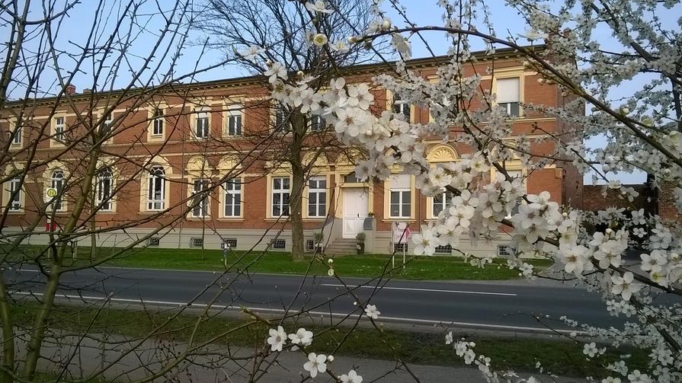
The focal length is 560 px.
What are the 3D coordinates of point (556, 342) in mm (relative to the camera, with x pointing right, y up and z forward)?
(2751, -1926, 7175)

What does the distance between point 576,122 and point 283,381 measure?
3598 mm

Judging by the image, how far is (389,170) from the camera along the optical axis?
1.80 meters

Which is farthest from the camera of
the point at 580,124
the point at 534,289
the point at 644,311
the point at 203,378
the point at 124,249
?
the point at 534,289

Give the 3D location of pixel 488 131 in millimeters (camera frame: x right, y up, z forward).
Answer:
(888, 364, 3376)

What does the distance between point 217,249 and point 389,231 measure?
780cm

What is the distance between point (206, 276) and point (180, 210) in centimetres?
1447

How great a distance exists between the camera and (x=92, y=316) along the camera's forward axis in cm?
290

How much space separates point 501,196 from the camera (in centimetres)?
172

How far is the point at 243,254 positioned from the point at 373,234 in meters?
22.4

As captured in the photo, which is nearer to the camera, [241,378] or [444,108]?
[444,108]

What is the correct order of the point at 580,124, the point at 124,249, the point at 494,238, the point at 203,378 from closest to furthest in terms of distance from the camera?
the point at 494,238
the point at 124,249
the point at 580,124
the point at 203,378

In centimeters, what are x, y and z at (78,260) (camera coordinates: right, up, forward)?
(-129, -34, 270)

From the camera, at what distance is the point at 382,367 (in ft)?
20.0

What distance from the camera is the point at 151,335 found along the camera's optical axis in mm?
2382

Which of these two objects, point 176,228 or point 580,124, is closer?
point 176,228

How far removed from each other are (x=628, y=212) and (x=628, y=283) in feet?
7.46

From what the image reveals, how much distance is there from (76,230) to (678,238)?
2.66 meters

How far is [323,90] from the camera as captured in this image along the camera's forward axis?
1892mm

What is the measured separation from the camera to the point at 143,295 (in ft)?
40.9

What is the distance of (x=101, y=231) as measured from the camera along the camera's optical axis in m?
2.34

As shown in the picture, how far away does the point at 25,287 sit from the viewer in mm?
2908

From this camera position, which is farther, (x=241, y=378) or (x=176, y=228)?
(x=241, y=378)
